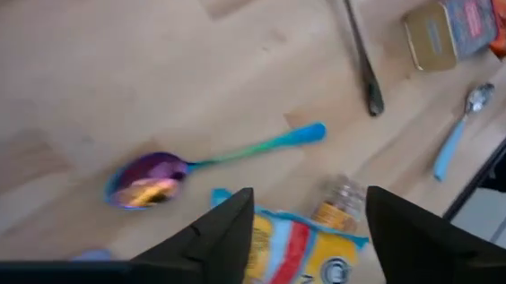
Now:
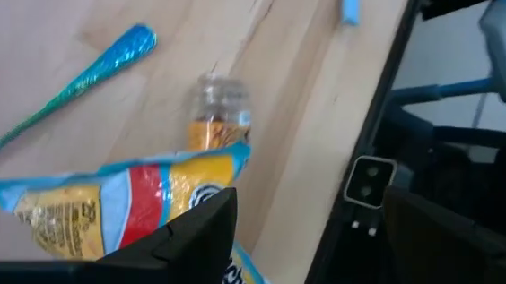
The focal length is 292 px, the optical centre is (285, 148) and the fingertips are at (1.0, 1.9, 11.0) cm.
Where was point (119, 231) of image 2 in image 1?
[278, 262]
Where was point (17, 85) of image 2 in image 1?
[243, 129]
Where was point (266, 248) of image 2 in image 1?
out of view
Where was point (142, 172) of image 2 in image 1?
[299, 227]
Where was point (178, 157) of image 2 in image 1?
[325, 228]
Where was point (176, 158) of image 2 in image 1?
[323, 228]
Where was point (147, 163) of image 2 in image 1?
[304, 222]
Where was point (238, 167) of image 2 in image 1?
[357, 253]
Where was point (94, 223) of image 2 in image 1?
[266, 249]
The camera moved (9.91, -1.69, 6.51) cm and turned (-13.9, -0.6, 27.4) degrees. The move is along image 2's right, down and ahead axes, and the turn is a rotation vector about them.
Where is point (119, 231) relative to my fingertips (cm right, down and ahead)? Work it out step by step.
Match in image 1: (278, 262)
Lens distortion: small
Corrected for the turn = (278, 262) rotated by (13.9, 0.6, -27.4) degrees = (315, 179)
Disparity in x = 315 - 119 = 196 px
Pixels from centre = 315 - 285 = 30 px
Depth = (focal length * move right - pixels from centre * move ahead) / disparity = (292 * 9.91 - 30 * 6.51) / 196 = (2893.72 - 195.3) / 196 = 2698.42 / 196 = 13.8 cm
Right of the camera = (x - centre x) * depth / focal length = (119 - 285) * 13.8 / 292 = -7.8 cm
Down from the camera = (y - centre y) * depth / focal length = (231 - 148) * 13.8 / 292 = 3.9 cm
Offset = (right, down, depth) - fingertips = (-7.8, 3.9, 13.8) - (1.0, 1.9, 11.0) = (-8.8, 2.0, 2.8) cm
Between the fingers? no
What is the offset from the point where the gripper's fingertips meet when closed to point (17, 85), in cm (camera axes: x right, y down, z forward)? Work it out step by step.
Match in image 1: (243, 129)
Lens distortion: small
Corrected for the turn = (243, 129) rotated by (13.9, 0.6, -27.4) degrees = (223, 80)
Disparity in x = 223 - 17 = 206 px
Pixels from centre = 223 - 285 = -62 px
Depth = (focal length * move right - pixels from centre * move ahead) / disparity = (292 * 9.91 - (-62) * 6.51) / 206 = (2893.72 - (-403.62)) / 206 = 3297.34 / 206 = 16.0 cm
Right of the camera: about -14.9 cm
Down from the camera: about -3.5 cm
Offset = (right, down, depth) - fingertips = (-14.9, -3.5, 16.0) - (1.0, 1.9, 11.0) = (-15.9, -5.4, 5.0) cm
Between the fingers? no
